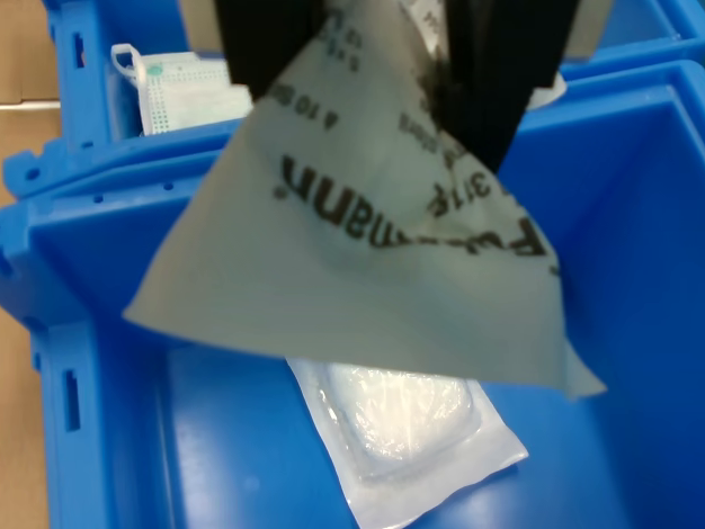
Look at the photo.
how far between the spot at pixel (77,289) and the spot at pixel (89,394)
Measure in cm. ~3.6 centimeters
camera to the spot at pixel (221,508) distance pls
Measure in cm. ~27.8 centimeters
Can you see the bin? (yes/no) yes
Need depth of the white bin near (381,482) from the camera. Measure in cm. no white bin visible
